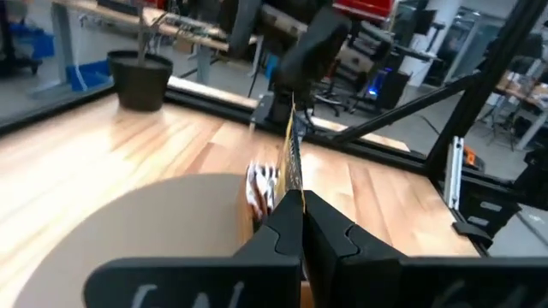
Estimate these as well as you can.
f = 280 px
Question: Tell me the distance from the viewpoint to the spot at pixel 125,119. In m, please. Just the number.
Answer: 0.513

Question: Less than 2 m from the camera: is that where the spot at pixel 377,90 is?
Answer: Nope

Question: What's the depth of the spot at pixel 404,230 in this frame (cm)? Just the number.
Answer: 43.0

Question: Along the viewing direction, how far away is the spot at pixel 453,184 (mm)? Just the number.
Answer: 548

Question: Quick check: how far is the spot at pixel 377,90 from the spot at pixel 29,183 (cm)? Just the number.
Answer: 372.4

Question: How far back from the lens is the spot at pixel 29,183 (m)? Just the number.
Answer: 0.327

